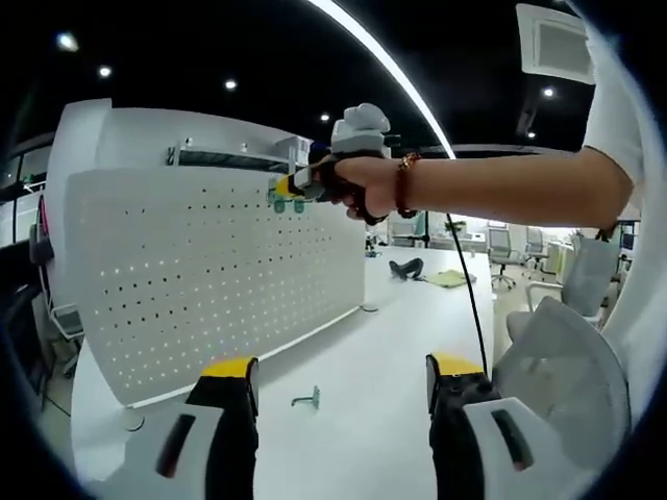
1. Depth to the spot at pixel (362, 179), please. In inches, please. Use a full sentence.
Measured from the camera, the spot at pixel (362, 179) is 9.2 inches away.
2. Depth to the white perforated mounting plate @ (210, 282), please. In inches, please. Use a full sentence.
Measured from the camera, the white perforated mounting plate @ (210, 282) is 12.4 inches away.
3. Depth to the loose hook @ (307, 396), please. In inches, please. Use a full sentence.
Measured from the camera, the loose hook @ (307, 396) is 12.1 inches away.
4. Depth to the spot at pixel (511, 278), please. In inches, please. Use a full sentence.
Measured from the camera, the spot at pixel (511, 278) is 119.7 inches away.
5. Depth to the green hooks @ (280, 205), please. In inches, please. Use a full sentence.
Measured from the camera, the green hooks @ (280, 205) are 16.4 inches away.
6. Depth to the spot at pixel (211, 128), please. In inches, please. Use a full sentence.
Measured from the camera, the spot at pixel (211, 128) is 88.1 inches away.
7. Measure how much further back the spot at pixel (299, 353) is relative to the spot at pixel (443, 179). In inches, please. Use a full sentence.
The depth offset of the spot at pixel (299, 353) relative to the spot at pixel (443, 179) is 10.2 inches.
